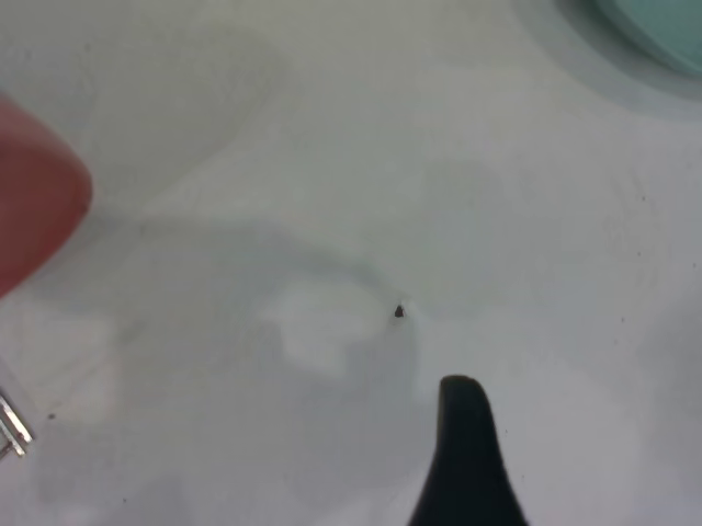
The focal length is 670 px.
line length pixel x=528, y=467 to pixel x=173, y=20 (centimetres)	22.0
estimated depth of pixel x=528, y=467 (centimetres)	27.7
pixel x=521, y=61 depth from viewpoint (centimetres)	28.6
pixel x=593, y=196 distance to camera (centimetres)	29.5
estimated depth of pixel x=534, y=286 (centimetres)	28.3
